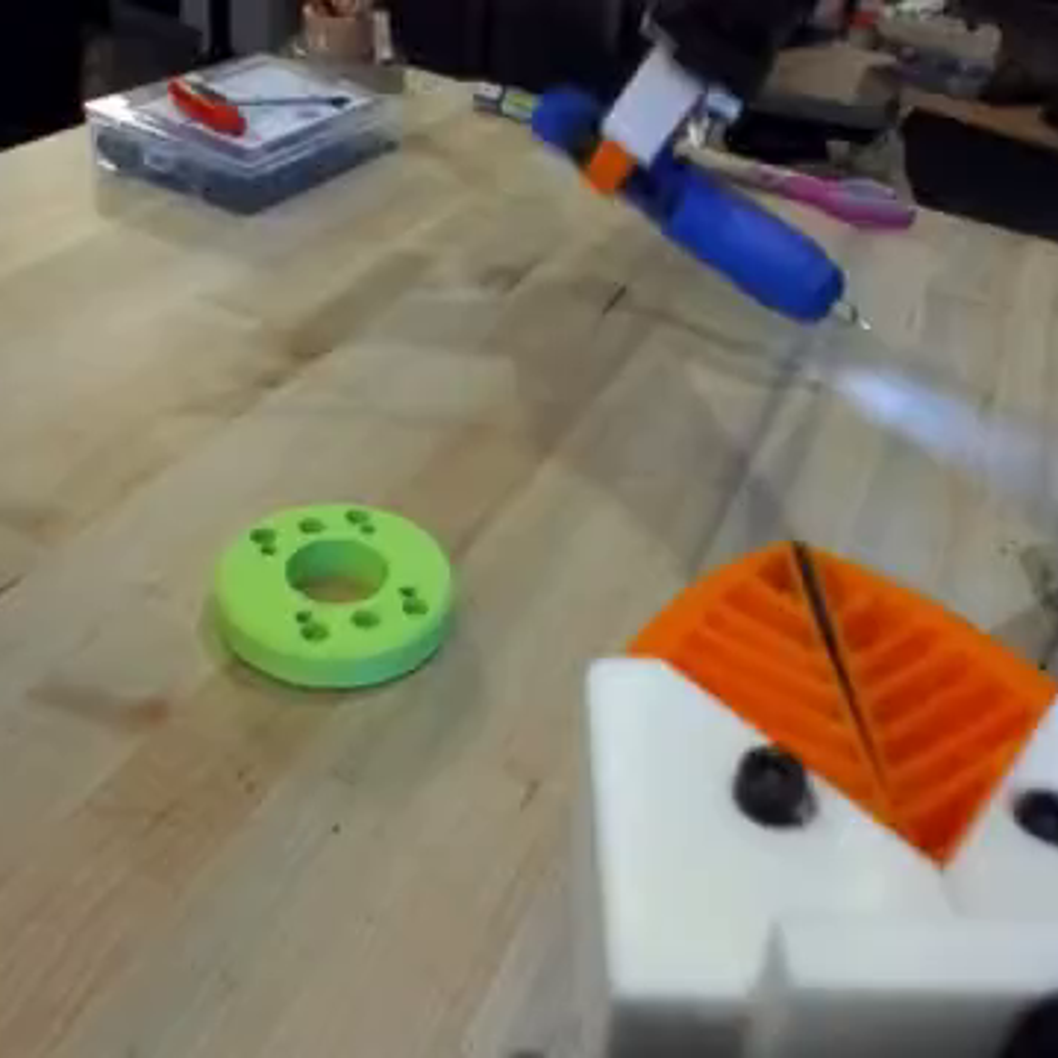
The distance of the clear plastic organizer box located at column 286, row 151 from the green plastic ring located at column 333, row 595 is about 0.41 m.
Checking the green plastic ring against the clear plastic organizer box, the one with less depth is the green plastic ring.
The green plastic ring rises 0.02 m from the table.
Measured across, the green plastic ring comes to 0.08 m.
